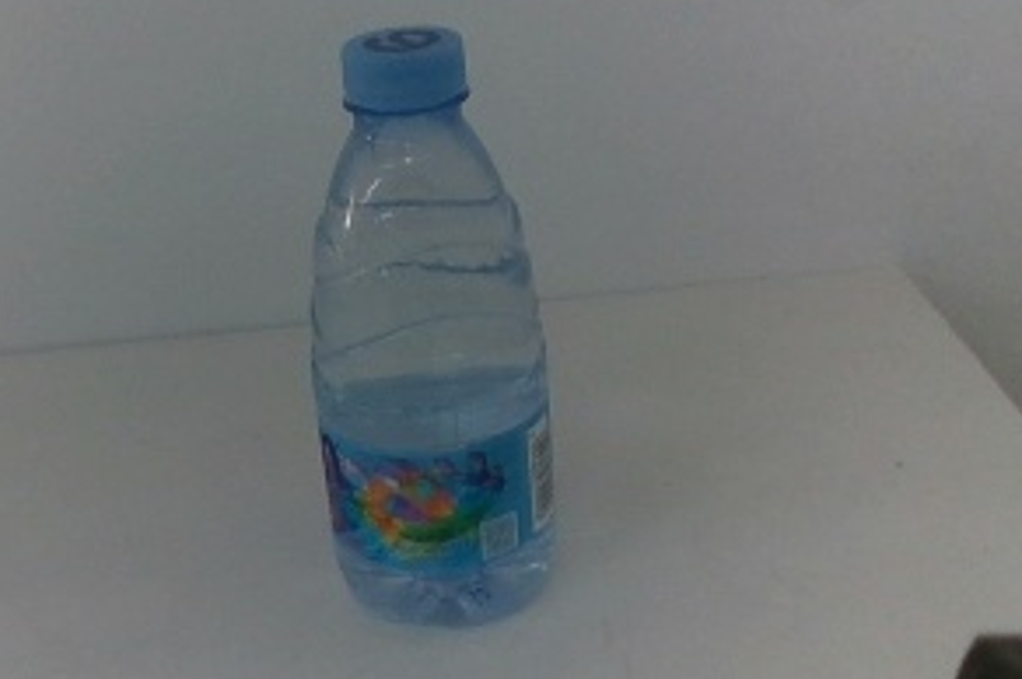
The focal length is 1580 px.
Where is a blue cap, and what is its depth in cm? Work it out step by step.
Pixel: (411, 57)
Opposite edges: (346, 75), (464, 65)
Span in the image = √((464 − 346)² + (75 − 65)²) = 118 px
Actual span ≈ 3.0 cm
Distance = focal length × actual span / span in the image = 1580 × 3.0 / 118 = 40.2 cm
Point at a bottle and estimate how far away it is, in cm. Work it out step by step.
Pixel: (425, 302)
Opposite edges: (404, 28), (447, 625)
Span in the image = √((447 − 404)² + (625 − 28)²) = 599 px
Actual span ≈ 16.5 cm
Distance = focal length × actual span / span in the image = 1580 × 16.5 / 599 = 43.5 cm
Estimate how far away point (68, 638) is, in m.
0.467
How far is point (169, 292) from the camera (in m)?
0.668
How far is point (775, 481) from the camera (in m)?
0.510
